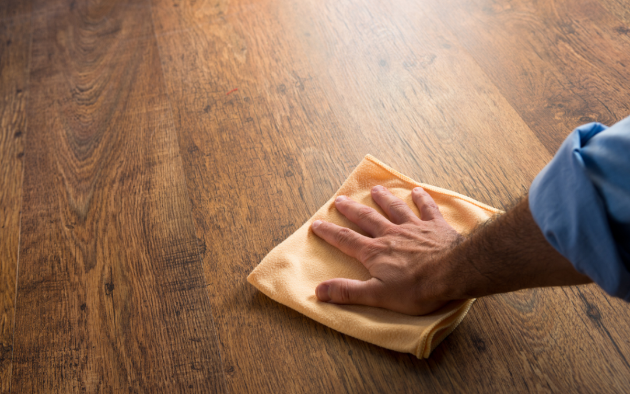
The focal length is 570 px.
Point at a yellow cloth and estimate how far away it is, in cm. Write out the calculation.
Location: (330, 262)
Opposite edges: (258, 289), (500, 212)
Size in pixels = sqrt((500 - 258)**2 + (289 - 212)**2) = 254 px
Actual size ~ 29.0 cm
Depth = focal length * actual size / size in pixels = 570 * 29.0 / 254 = 65.1 cm
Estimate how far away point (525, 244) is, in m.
0.492
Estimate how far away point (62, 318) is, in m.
0.664
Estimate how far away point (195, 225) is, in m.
0.727
